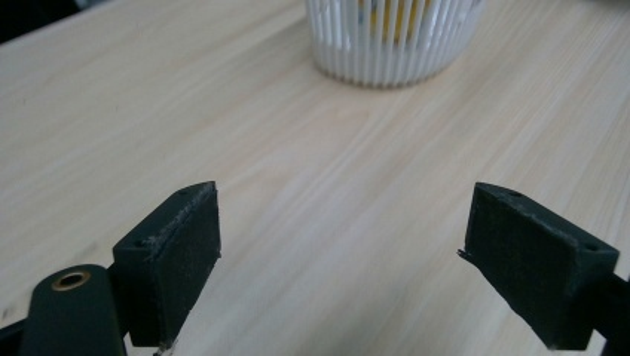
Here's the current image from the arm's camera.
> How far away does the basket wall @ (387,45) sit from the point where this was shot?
The camera is 8.3 inches from the basket wall @ (387,45).
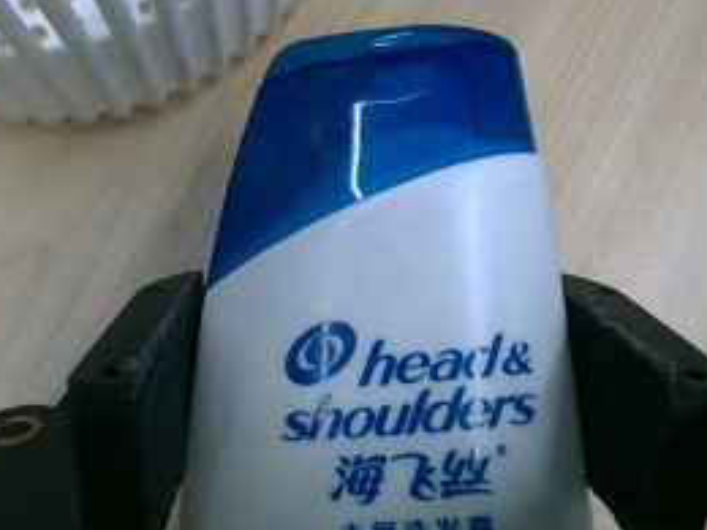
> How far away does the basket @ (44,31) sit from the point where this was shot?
The camera is 3.5 inches from the basket @ (44,31).
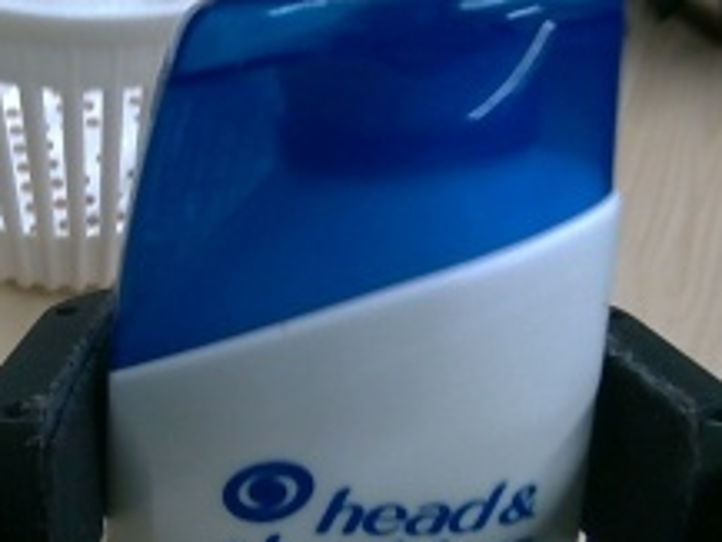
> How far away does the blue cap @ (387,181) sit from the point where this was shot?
The camera is 2.6 inches from the blue cap @ (387,181).
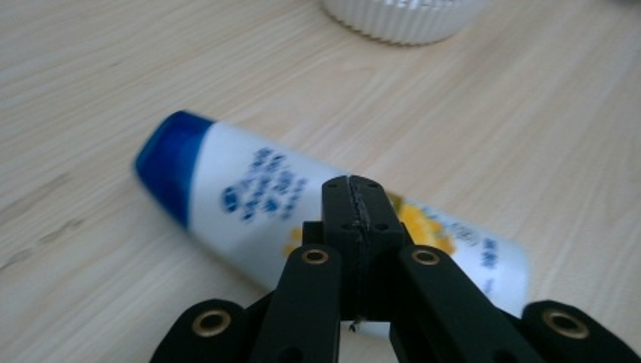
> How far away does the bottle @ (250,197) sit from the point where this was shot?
The camera is 5.1 inches from the bottle @ (250,197).
